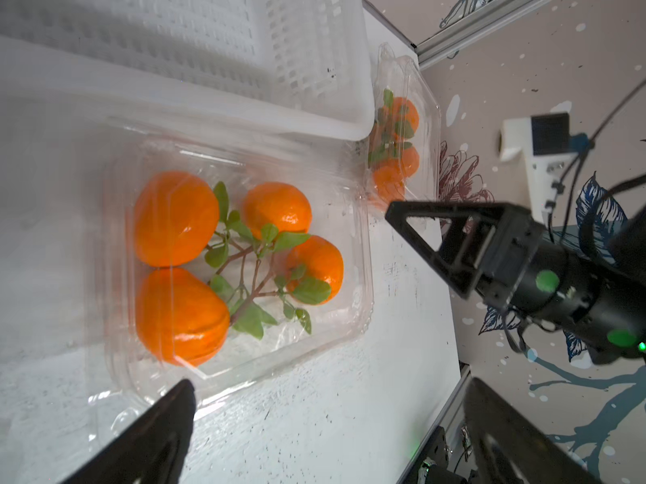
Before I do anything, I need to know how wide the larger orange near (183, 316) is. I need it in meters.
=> 0.060 m
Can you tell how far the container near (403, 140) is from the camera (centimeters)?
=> 40.5 cm
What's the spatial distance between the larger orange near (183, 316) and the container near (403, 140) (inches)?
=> 14.3 in
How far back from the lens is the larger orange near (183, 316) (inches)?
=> 6.3 in
